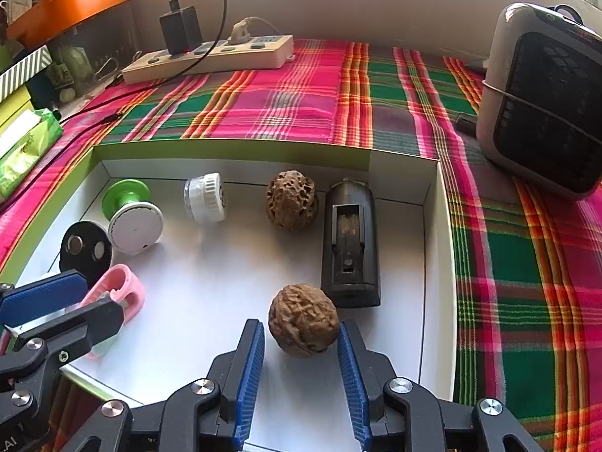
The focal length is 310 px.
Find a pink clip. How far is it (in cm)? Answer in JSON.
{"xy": [120, 283], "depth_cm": 13.8}
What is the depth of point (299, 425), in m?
0.11
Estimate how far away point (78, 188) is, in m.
0.18
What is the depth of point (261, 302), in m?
0.14
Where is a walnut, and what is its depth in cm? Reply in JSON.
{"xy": [304, 318], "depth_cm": 11.1}
